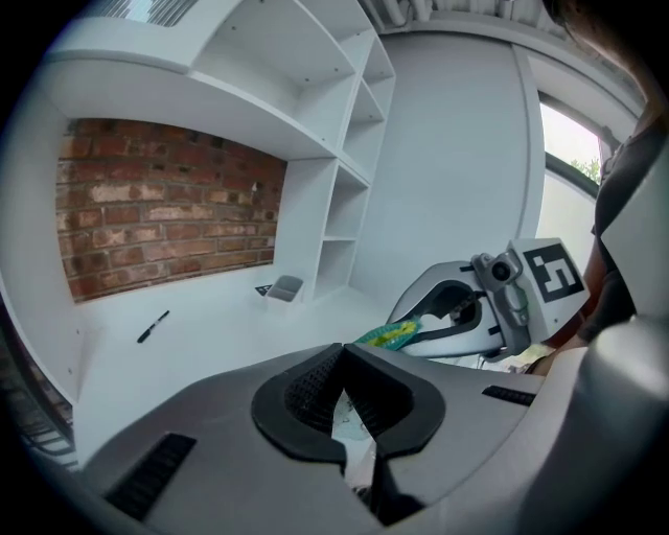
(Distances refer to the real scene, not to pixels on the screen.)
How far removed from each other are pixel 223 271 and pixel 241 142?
0.460m

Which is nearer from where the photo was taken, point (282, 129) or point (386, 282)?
point (282, 129)

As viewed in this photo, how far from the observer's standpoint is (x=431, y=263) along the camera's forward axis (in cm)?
67.7

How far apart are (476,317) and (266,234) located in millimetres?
737

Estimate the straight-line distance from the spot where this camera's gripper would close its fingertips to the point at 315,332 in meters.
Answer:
0.368

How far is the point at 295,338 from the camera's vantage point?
40.3 cm

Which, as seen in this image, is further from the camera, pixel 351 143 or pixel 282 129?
pixel 351 143

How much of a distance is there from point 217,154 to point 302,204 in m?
0.337

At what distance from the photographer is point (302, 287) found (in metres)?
0.542

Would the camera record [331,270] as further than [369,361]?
Yes

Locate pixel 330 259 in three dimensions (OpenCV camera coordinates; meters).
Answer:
(-0.041, -0.043, 0.802)

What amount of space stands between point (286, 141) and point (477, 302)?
509 millimetres

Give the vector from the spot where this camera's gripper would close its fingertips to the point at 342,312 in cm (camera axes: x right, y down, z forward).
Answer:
(0.5, 11.4, 46.5)

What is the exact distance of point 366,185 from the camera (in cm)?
63.1

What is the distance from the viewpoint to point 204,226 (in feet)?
1.407

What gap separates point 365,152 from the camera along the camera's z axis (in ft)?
2.048

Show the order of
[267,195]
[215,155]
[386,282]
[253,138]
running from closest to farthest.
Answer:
[253,138]
[215,155]
[267,195]
[386,282]

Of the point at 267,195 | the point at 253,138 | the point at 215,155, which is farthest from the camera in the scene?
the point at 267,195

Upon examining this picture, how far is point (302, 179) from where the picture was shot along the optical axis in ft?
1.619

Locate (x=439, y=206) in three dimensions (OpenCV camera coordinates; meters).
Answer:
(0.454, -0.279, 0.618)

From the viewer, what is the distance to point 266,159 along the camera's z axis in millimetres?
520

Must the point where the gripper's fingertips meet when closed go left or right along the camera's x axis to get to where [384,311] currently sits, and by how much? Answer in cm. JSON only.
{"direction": "right", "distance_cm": 18.8}

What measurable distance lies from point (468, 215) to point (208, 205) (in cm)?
102.7

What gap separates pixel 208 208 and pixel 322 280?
1.867ft

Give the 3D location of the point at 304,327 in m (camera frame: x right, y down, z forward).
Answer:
(-0.103, 0.179, 0.453)

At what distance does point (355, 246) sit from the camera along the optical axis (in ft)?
2.415

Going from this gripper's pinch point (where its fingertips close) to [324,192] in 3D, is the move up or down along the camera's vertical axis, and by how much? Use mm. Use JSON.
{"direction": "up", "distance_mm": 286}
